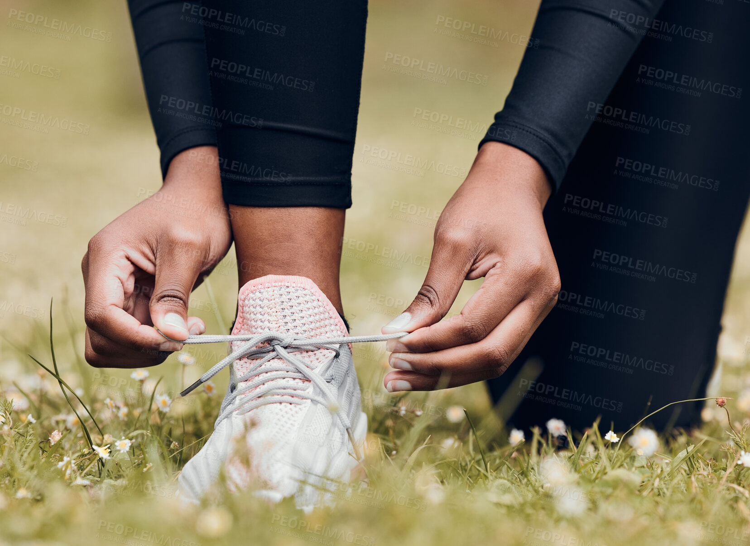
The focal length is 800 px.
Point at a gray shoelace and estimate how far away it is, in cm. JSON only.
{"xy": [278, 372], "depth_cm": 55.8}
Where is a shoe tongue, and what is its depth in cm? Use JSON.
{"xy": [286, 313], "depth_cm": 55.7}
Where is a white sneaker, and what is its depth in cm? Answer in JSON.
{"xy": [284, 399], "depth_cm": 54.5}
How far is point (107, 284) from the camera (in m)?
0.534
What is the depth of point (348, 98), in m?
0.566
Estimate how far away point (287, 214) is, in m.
0.554
